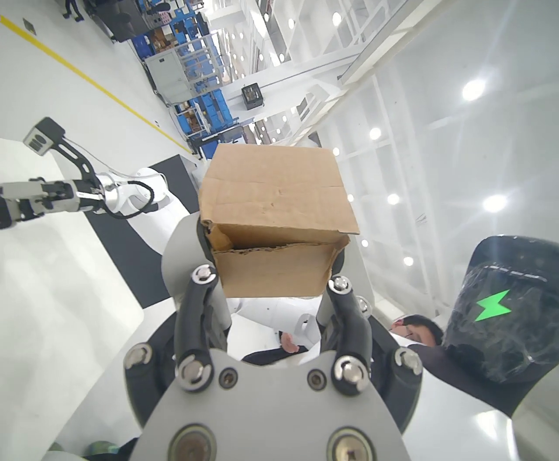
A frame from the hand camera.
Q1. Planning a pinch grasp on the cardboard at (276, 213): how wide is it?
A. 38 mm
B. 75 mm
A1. B

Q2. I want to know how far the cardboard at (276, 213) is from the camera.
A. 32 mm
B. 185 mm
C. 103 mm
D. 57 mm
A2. C

